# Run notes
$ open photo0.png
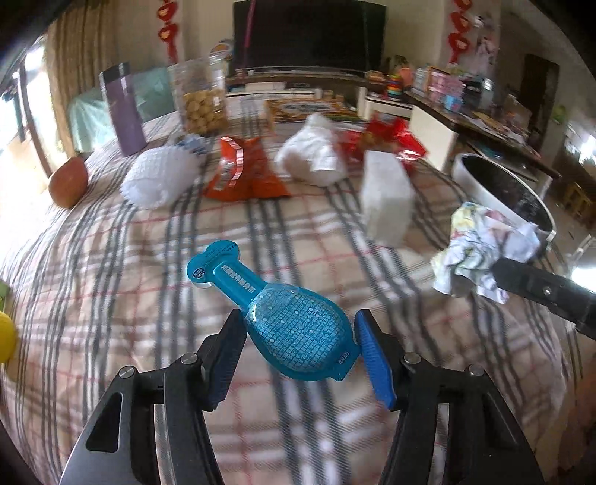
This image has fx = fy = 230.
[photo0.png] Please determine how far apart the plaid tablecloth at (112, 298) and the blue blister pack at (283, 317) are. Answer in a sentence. The distance of the plaid tablecloth at (112, 298) from the blue blister pack at (283, 317) is about 157 millimetres.
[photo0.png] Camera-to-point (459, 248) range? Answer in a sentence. The depth of point (459, 248) is 116 millimetres.
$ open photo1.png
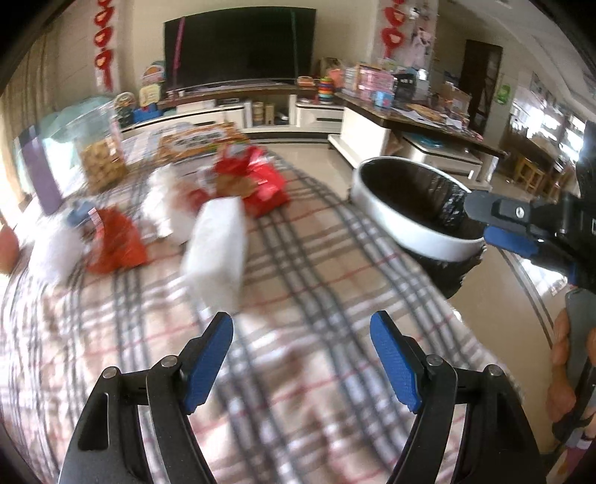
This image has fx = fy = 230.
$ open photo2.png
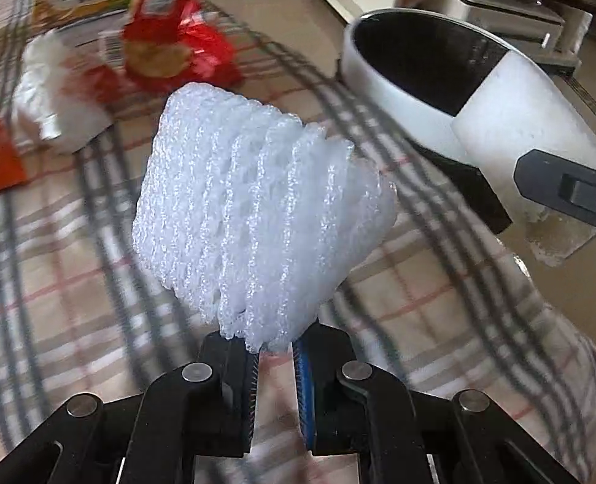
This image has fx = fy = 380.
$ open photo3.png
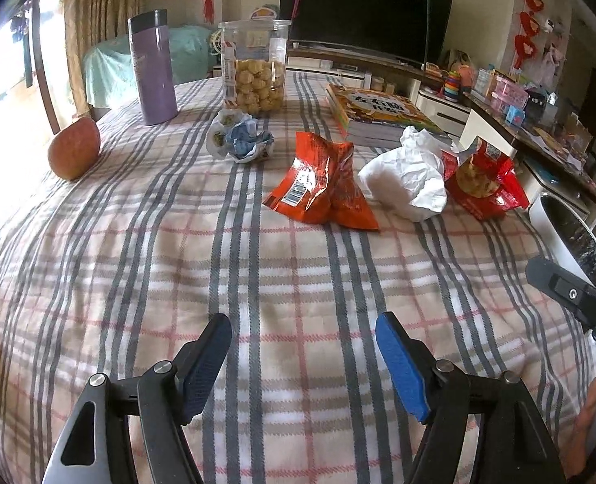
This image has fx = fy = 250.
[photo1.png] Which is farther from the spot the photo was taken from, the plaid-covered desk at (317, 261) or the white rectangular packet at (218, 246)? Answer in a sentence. Of the plaid-covered desk at (317, 261) and the white rectangular packet at (218, 246), the one sitting further away is the plaid-covered desk.
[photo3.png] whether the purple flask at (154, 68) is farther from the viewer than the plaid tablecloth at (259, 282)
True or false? true
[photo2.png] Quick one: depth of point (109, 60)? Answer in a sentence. Point (109, 60) lies at roughly 238 millimetres from the camera.
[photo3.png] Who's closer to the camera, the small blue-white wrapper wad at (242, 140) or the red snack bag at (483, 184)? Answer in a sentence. Of the small blue-white wrapper wad at (242, 140) and the red snack bag at (483, 184), the shallower in depth is the red snack bag.
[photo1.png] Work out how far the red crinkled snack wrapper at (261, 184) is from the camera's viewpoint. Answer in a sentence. The distance between the lens and the red crinkled snack wrapper at (261, 184) is 207 millimetres.
